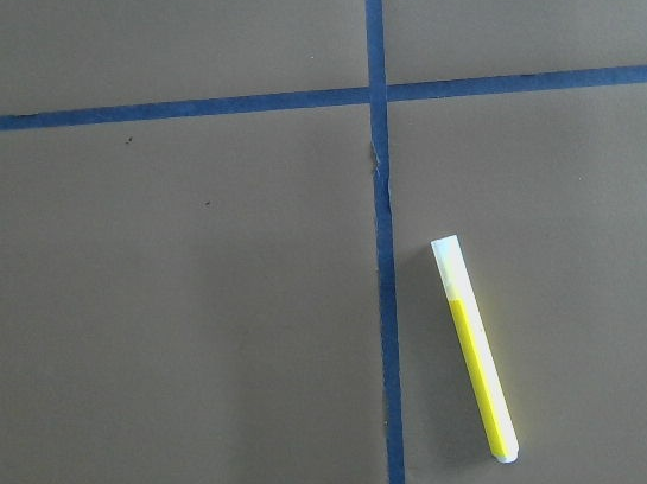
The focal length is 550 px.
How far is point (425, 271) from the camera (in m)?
0.330
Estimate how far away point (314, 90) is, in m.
0.336
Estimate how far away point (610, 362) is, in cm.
31.9
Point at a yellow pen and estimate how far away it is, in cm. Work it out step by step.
Position in the image: (475, 350)
Edges: (444, 237), (508, 462)
Size in the image = sqrt((508 - 444)^2 + (462 - 237)^2) = 234 px
Actual size ≈ 13.4 cm
Depth = focal length * actual size / size in the image = 550 * 13.4 / 234 = 31.5 cm
